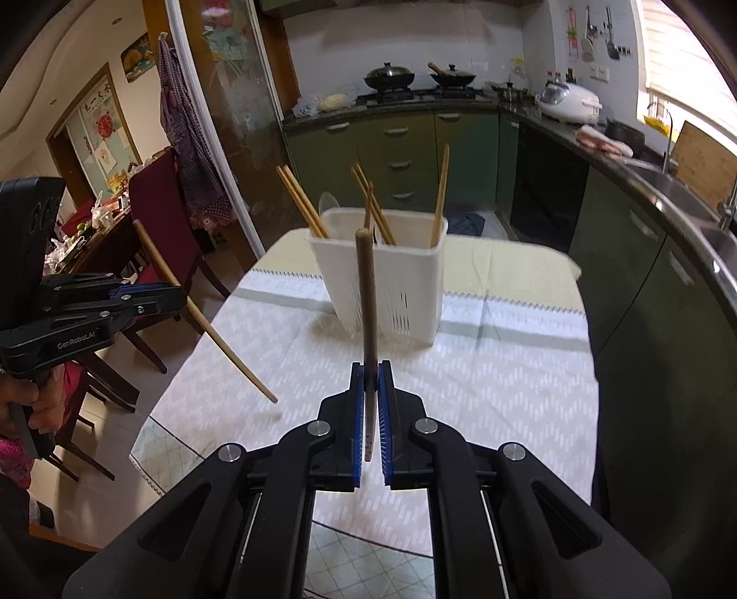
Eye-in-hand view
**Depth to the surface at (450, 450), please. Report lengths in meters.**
0.07 metres

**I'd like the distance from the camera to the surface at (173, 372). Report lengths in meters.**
1.31 metres

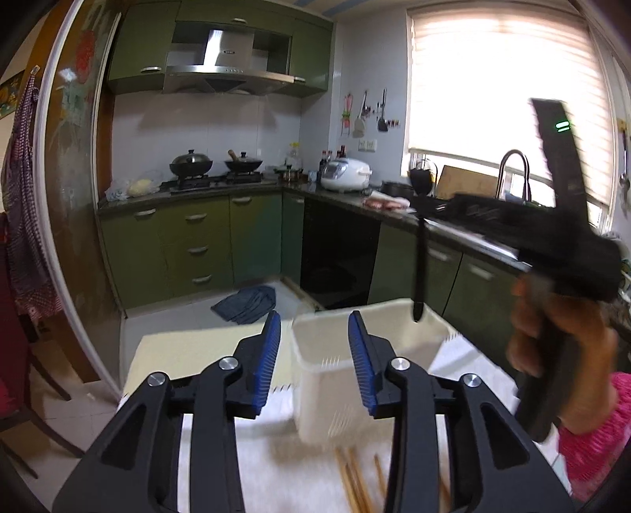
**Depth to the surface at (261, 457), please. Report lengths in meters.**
0.20 metres

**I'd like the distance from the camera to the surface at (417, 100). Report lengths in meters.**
1.27 metres

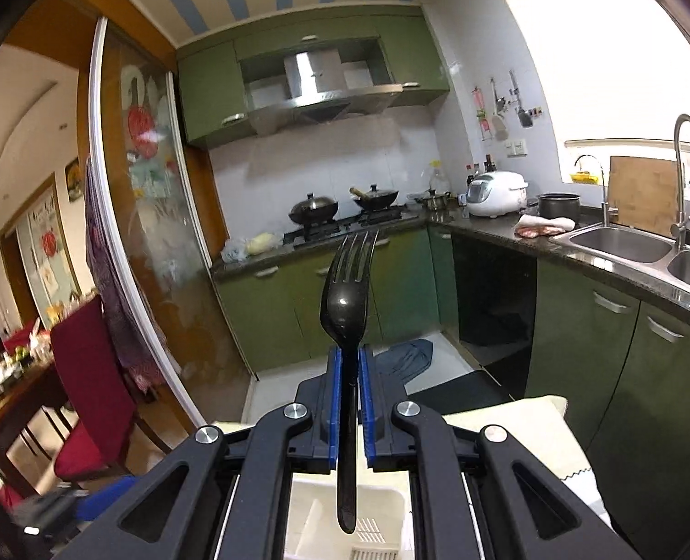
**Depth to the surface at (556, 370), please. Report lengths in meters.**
0.71 metres

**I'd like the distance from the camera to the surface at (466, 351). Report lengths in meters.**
1.49 metres

